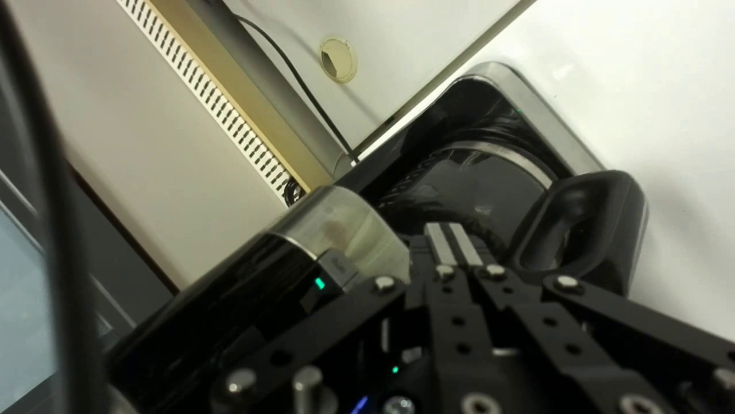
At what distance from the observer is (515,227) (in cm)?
29.8

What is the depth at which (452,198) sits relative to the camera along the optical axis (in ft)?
1.041

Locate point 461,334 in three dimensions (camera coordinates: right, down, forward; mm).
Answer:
(20, 28, 93)

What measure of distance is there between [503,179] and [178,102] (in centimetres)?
54.9

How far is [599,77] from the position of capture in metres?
0.344

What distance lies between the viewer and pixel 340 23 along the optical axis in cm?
65.4

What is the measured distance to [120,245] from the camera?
52.6cm

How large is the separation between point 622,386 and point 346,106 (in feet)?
2.274

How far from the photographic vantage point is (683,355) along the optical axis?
0.096 metres

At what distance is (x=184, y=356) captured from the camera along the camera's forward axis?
6.23 inches

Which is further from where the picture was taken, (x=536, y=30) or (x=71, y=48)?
(x=71, y=48)

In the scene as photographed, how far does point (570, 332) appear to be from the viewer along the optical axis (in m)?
0.094

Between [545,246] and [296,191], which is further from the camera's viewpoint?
[296,191]

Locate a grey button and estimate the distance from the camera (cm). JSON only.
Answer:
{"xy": [337, 268], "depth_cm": 19.1}

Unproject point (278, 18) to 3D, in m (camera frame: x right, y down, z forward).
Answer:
(-0.153, -0.323, 0.715)

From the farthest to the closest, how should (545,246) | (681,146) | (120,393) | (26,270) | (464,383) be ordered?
(26,270) > (681,146) > (545,246) > (120,393) > (464,383)

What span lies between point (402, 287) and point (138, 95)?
65.2 cm

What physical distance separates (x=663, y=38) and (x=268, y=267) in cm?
32.4
